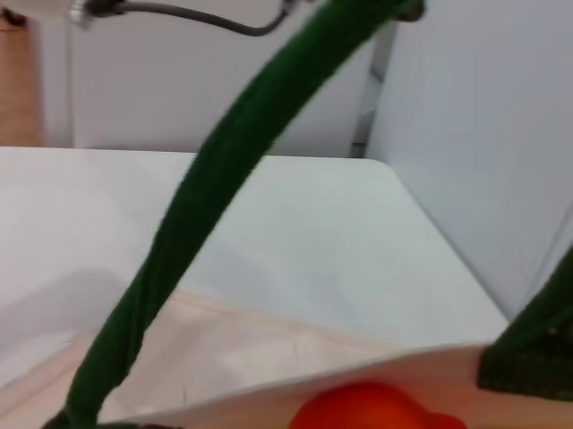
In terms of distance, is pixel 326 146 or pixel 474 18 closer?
pixel 474 18

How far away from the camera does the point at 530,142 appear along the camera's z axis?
48.5cm

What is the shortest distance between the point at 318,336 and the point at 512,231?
0.21m

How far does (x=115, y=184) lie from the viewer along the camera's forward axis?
591 mm

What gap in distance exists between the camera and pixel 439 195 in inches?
24.65

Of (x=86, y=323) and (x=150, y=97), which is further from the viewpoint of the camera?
(x=150, y=97)

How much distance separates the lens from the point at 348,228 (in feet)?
1.92

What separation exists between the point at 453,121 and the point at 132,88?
1.249 feet

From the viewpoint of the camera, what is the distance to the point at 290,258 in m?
0.53

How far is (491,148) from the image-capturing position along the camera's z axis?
0.54 meters

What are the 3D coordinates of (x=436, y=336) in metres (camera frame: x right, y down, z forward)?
(0.122, 0.102, 0.460)

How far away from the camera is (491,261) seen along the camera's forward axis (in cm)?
53.7

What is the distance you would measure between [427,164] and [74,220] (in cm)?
39.6

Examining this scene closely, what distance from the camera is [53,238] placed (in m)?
0.49

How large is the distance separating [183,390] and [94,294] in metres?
0.12

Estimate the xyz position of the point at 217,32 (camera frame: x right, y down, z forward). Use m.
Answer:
(-0.091, -0.222, 0.660)

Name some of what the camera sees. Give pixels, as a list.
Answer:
- orange [376, 408]
